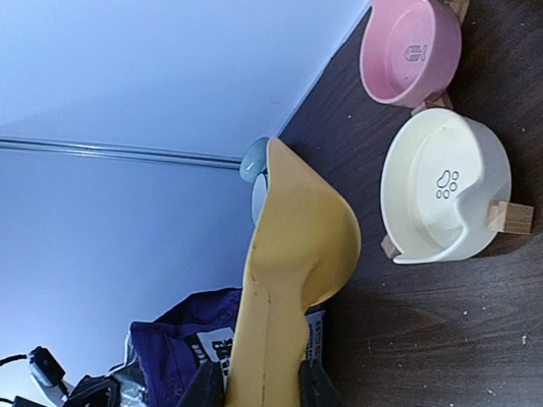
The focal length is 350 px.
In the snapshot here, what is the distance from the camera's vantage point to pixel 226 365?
0.339 metres

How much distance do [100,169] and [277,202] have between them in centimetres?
89.7

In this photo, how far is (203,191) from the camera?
37.75 inches

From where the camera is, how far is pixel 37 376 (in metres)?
0.344

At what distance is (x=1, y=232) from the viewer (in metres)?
0.739

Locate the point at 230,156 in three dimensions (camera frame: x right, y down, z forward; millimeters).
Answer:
(-118, -138, 995)

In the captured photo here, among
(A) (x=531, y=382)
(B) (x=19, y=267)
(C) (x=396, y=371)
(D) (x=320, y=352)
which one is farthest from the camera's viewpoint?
(B) (x=19, y=267)

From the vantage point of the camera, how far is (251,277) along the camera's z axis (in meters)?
0.117

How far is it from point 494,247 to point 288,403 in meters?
0.244

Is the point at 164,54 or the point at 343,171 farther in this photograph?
the point at 164,54

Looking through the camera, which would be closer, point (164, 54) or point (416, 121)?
point (416, 121)

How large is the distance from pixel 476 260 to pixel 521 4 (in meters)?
0.226

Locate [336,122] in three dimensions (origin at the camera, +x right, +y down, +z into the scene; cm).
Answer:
(10.5, -12.9, 53.8)

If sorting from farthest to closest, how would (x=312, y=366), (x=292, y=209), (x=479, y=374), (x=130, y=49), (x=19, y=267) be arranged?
(x=19, y=267)
(x=130, y=49)
(x=479, y=374)
(x=292, y=209)
(x=312, y=366)

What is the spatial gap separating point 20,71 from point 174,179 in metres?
0.508

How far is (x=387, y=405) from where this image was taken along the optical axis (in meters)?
0.339

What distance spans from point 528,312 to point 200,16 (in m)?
0.585

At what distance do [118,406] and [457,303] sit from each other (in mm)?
407

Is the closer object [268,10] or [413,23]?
[413,23]

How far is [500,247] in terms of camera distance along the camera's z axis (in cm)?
23.7

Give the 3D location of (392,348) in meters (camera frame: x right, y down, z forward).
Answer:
(0.137, 0.164, 0.352)

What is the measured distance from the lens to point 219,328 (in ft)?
1.273

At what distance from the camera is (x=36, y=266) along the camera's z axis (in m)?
0.749
